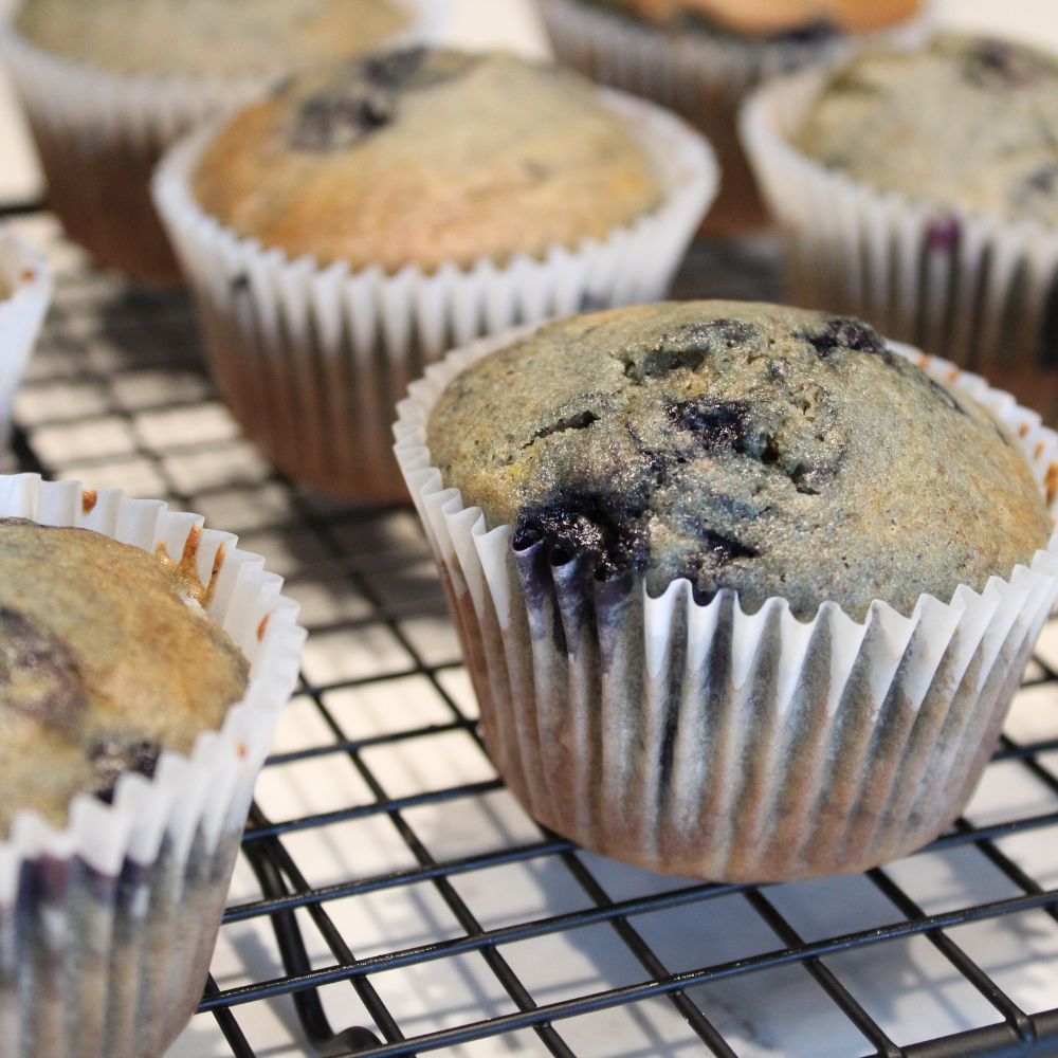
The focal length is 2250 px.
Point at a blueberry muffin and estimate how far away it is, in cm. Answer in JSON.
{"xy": [741, 458], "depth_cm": 22.1}
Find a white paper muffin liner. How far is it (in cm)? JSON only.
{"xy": [400, 320], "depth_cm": 27.6}
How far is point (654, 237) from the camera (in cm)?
28.4
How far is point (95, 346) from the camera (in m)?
0.337
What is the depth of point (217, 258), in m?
0.283
